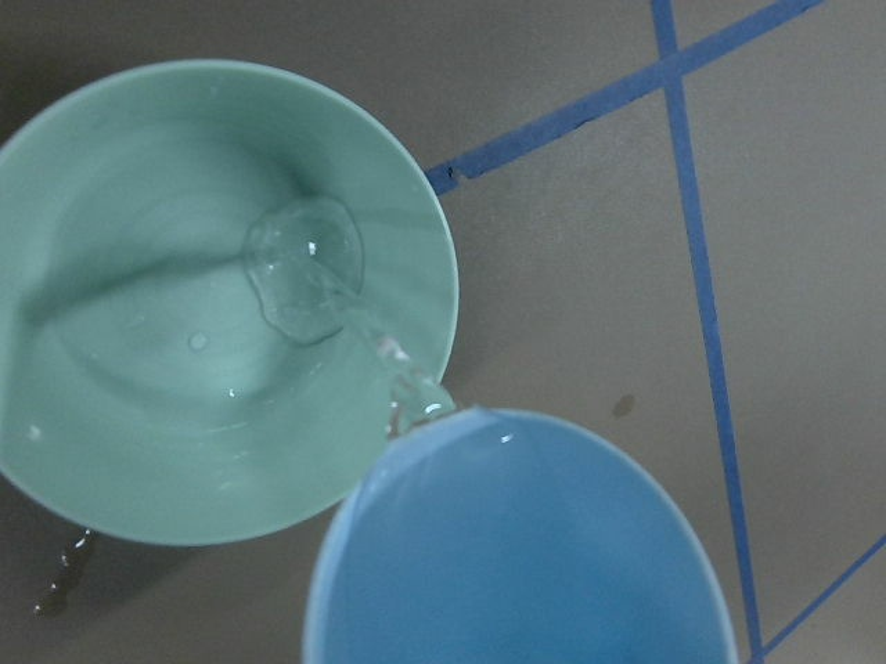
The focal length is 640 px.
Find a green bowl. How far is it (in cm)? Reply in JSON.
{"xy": [168, 421], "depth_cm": 18.6}
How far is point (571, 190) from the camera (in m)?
0.247
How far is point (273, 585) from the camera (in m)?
0.232
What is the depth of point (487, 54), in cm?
21.5
